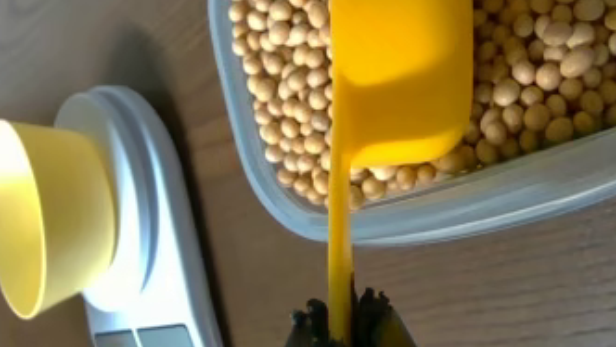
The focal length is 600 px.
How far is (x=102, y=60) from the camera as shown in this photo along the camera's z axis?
445 mm

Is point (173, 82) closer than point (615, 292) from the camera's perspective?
No

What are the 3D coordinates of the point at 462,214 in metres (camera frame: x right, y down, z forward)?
(0.037, 0.010, 0.144)

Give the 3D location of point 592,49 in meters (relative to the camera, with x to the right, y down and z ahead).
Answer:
(0.072, -0.031, 0.148)

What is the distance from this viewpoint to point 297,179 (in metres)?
0.190

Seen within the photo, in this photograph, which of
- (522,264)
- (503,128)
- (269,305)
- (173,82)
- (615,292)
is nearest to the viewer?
(503,128)

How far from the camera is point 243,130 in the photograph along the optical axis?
0.201m

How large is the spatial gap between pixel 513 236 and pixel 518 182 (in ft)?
0.293

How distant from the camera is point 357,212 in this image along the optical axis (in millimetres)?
171

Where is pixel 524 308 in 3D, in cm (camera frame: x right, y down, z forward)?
(7.7, 4.8, 21.3)

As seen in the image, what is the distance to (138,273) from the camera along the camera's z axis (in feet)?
1.191

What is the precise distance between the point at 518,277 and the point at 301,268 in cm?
11.8

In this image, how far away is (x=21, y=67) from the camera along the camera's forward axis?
0.583 metres

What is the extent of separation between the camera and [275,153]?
0.195 meters

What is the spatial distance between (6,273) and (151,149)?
0.453 ft

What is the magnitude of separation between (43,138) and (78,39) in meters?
0.156

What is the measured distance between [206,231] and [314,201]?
0.624 feet

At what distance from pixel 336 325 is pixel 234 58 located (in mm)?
131

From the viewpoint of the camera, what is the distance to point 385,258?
0.852 feet

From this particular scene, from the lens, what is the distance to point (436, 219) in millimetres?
150

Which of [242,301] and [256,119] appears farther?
[242,301]

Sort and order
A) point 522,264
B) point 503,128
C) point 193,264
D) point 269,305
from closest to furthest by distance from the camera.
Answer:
point 503,128
point 522,264
point 269,305
point 193,264

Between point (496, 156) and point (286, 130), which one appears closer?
point (496, 156)
